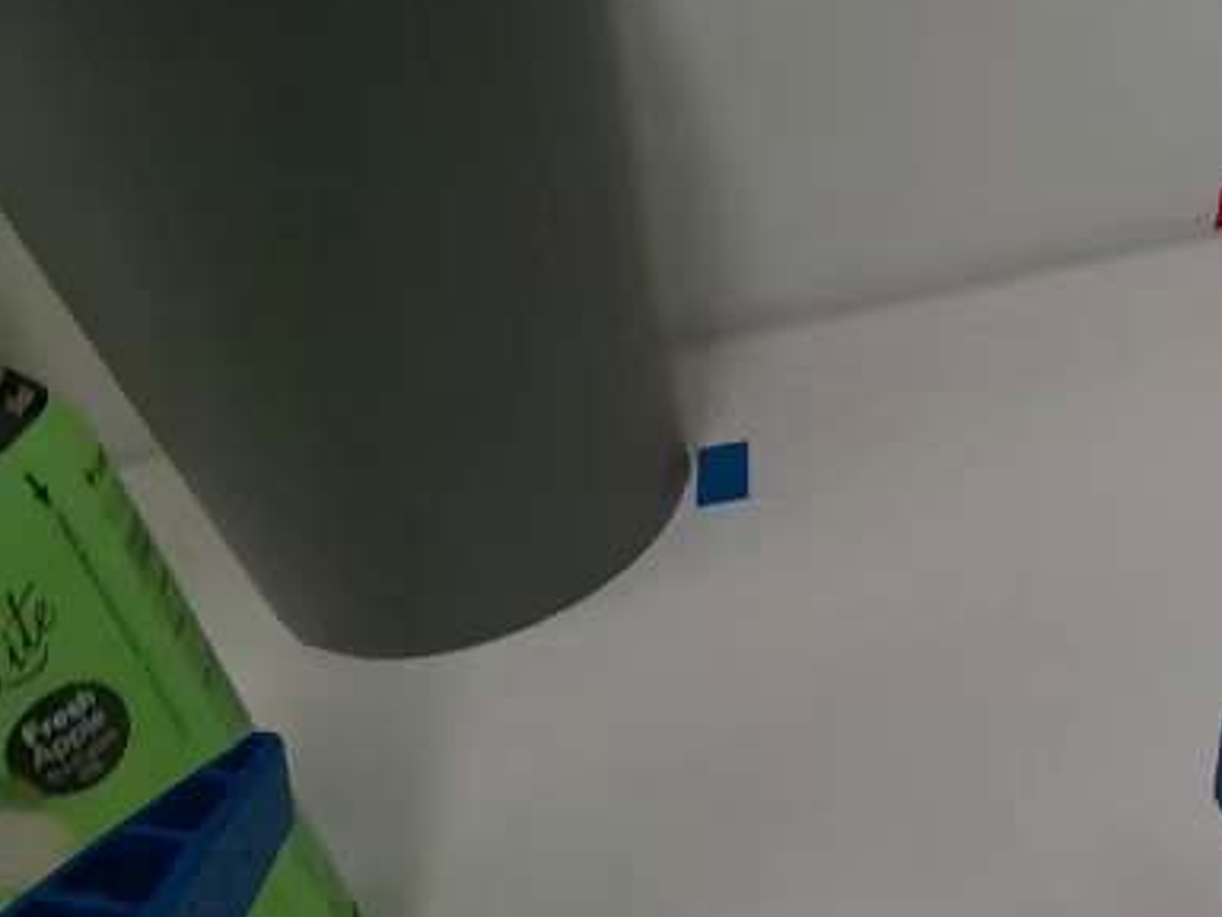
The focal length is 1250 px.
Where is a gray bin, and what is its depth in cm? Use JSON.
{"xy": [361, 205], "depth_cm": 30.7}
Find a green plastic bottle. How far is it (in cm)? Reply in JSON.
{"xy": [100, 670], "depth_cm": 20.4}
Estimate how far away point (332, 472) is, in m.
0.34
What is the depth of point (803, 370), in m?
0.50
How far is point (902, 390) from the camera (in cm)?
46.9
